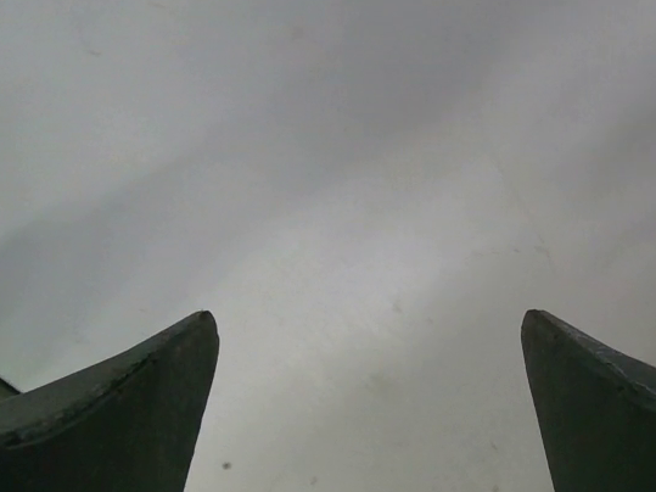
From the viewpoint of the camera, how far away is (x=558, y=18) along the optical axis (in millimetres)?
279

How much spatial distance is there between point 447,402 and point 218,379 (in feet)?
0.558

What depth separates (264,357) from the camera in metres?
0.333

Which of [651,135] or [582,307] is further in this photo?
[582,307]

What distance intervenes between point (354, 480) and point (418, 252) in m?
0.196

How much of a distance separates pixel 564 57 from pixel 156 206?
23.9 centimetres

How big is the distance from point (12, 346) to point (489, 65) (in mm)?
301

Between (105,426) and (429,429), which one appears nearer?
(105,426)

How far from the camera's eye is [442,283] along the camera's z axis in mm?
337

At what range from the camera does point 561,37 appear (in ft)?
0.931

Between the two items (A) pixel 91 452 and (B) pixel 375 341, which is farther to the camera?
(B) pixel 375 341

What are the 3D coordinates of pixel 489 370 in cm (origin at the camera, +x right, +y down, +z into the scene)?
(12.2, 9.4, 38.1)

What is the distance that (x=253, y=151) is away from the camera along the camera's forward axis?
277 millimetres

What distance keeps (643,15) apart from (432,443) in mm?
327

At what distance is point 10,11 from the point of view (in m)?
0.233

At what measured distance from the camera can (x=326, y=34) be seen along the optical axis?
26.0cm

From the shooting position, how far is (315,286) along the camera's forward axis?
319 mm

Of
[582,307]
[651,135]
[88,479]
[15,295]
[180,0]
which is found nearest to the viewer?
[88,479]

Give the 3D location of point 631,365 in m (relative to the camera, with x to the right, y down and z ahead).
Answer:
(0.059, 0.023, 0.095)

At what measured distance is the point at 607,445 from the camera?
0.292ft

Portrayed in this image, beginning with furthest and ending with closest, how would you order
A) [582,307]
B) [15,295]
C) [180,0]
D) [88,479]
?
1. [582,307]
2. [15,295]
3. [180,0]
4. [88,479]

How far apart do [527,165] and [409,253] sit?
9.1cm

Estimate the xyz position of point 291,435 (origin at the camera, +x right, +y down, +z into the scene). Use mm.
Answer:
(-25, 133, 366)
